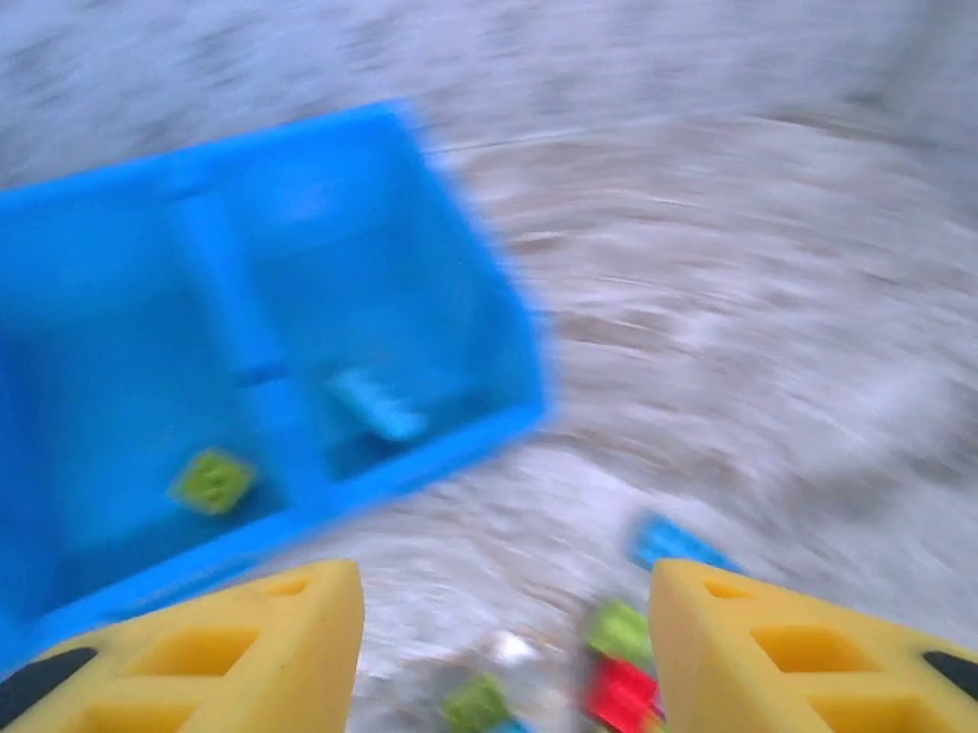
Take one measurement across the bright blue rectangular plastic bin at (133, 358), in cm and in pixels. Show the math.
Actual size: about 24.3 cm
Opposite edges: (140, 162), (285, 542)
Size in pixels = sqrt((285 - 140)^2 + (542 - 162)^2) = 407 px
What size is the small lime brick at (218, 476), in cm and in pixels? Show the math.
Actual size: about 3.4 cm
Opposite edges: (197, 509), (231, 458)
Size in pixels = sqrt((231 - 197)^2 + (509 - 458)^2) = 61 px
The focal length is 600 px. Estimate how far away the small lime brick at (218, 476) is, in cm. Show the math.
Distance from the camera = focal length * actual size / size in pixels = 600 * 3.4 / 61 = 33.4 cm
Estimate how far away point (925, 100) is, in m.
0.675
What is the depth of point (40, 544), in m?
0.325
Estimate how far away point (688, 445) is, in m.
0.445
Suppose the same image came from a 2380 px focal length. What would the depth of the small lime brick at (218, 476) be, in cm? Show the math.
Distance from the camera = focal length * actual size / size in pixels = 2380 * 3.4 / 61 = 132.7 cm
